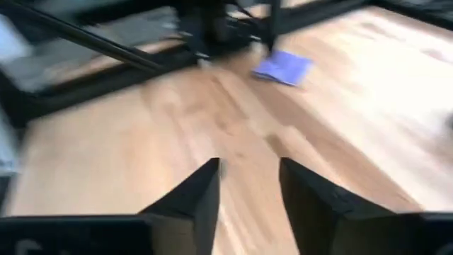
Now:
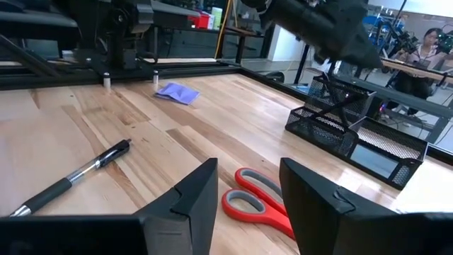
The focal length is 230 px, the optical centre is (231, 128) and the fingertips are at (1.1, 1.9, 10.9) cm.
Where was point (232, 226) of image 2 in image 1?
out of view
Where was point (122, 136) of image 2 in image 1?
[215, 150]
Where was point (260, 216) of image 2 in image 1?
out of view
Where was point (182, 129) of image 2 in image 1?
[284, 134]
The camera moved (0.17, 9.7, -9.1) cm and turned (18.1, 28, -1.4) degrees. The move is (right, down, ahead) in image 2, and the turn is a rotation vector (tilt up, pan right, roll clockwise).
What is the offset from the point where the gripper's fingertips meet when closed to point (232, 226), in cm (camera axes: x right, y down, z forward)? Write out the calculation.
Same point in image 1: out of view, so can't triangulate
Depth by eye ≈ 21.9 cm
Right of the camera = (x − centre x) × depth ÷ focal length = (232 − 231) × 21.9 ÷ 230 = 0.1 cm
Down from the camera = (y − centre y) × depth ÷ focal length = (226 − 128) × 21.9 ÷ 230 = 9.3 cm
Offset = (right, down, depth) − fingertips = (0.1, 9.3, 21.9) − (1.1, 1.9, 10.9) = (-1.0, 7.4, 11.0) cm
Is that point where the fingertips would close? no
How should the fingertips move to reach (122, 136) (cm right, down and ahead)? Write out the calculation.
Same point in image 1: (215, 150)
Lens distortion: small
Corrected for the turn = (215, 150) rotated by (-18.1, -28, 1.4) degrees = (76, 240)
Disparity in y = 240 − 136 = 104 px
Pixels from centre = 240 − 128 = 112 px
Depth = (focal length × move down − pixels from centre × move ahead) ÷ disparity = (230 × 9.7 − 112 × (-9.1)) ÷ 104 = (2231 − (-1019.2)) ÷ 104 = 3250.2 ÷ 104 = 31.3 cm
Right of the camera = (x − centre x) × depth ÷ focal length = (122 − 231) × 31.3 ÷ 230 = -14.8 cm
Down from the camera = (y − centre y) × depth ÷ focal length = (136 − 128) × 31.3 ÷ 230 = 1.1 cm
Offset = (right, down, depth) − fingertips = (-14.8, 1.1, 31.3) − (1.1, 1.9, 10.9) = (-15.9, -0.8, 20.4) cm
Is that point where the fingertips would close? no
